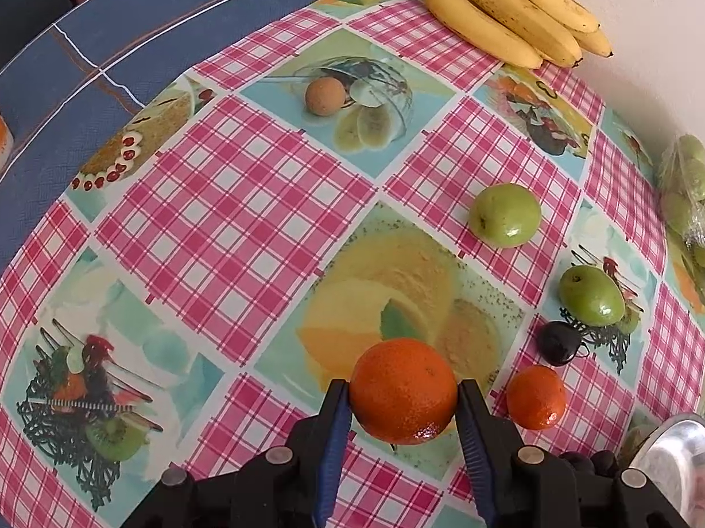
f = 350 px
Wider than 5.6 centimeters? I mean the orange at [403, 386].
no

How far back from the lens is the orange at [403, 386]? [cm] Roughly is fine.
11

